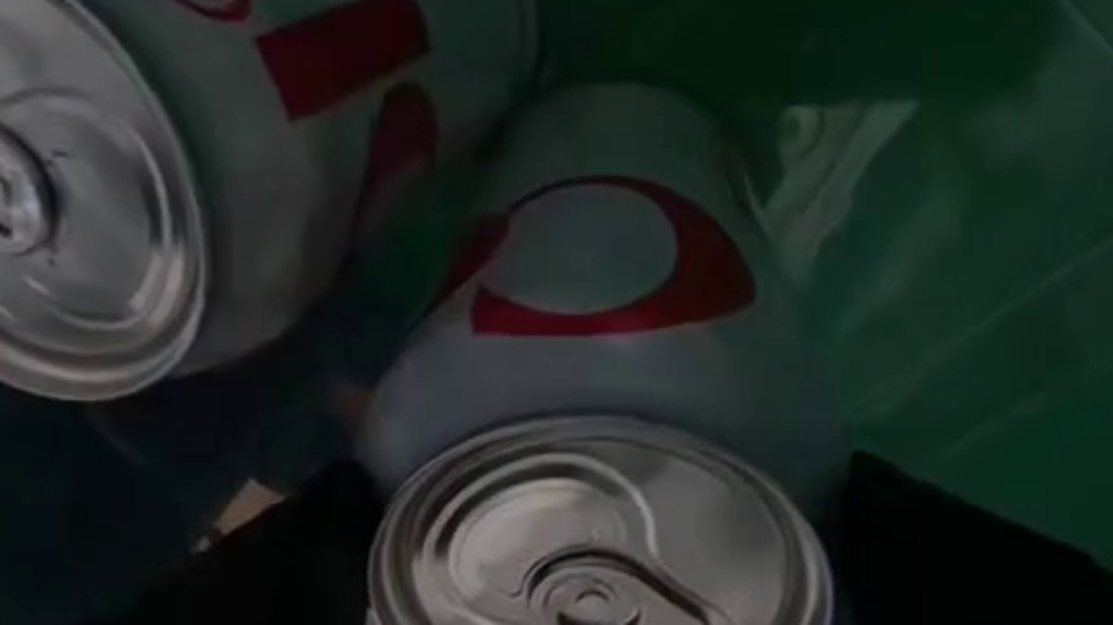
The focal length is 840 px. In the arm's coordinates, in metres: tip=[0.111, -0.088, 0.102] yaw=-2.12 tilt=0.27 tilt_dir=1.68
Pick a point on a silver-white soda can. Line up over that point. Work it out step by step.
Silver-white soda can: pixel (602, 569)
Spot straight below the gripper: (592, 502)
Error right in the image ≈ 0.003 m
Error up in the image ≈ 0.002 m
Image right, in the arm's axes = (cos(yaw), sin(yaw)) = (cos(-2.12), sin(-2.12)) = (-0.522, -0.853)
Image up, in the arm's axes = (-sin(yaw), cos(yaw)) = (0.853, -0.522)
Move = error right × image right + error up × image up = 0.003 × (-0.522, -0.853) + 0.002 × (0.853, -0.522) = (0.000, -0.004) m
Goal = tip + move = (0.111, -0.088) + (0.000, -0.004) = (0.111, -0.092) m
Length of the move = √(0.000² + (-0.004)²) = 0.004 m
Lined up before the move (within 0.02 m)? 0.004 < 0.02, so yes
